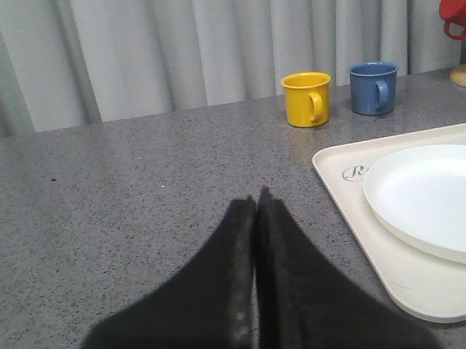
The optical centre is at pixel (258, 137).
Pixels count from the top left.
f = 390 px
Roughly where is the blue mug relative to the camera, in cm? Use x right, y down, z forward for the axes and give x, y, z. 17.5, -9.0, 60.5
